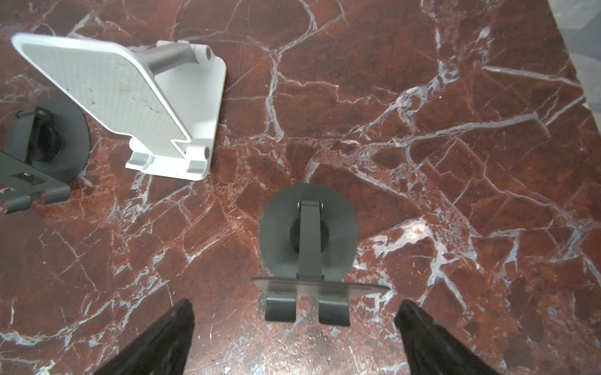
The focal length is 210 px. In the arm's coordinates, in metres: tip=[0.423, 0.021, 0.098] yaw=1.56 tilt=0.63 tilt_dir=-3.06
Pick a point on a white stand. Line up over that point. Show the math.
White stand: at (151, 92)
Spot straight below the gripper: (297, 269)
Offset right in the image ~ -0.076 m
Offset up in the image ~ 0.102 m
Image right, in the arm's axes = (cos(yaw), sin(yaw)) = (cos(1.56), sin(1.56)) = (0.011, 1.000)
Image up, in the arm's axes = (-sin(yaw), cos(yaw)) = (-1.000, 0.011)
Move = offset right * image right + offset up * image up = -0.076 * (0.011, 1.000) + 0.102 * (-1.000, 0.011) = (-0.103, -0.075) m
New position = tip + move = (0.423, 0.021) + (-0.103, -0.075) = (0.320, -0.054) m
Distance to move = sqrt((-0.103)**2 + (-0.075)**2) = 0.127 m
Lined up before moving (within 0.02 m)? 0.127 >= 0.02, so no
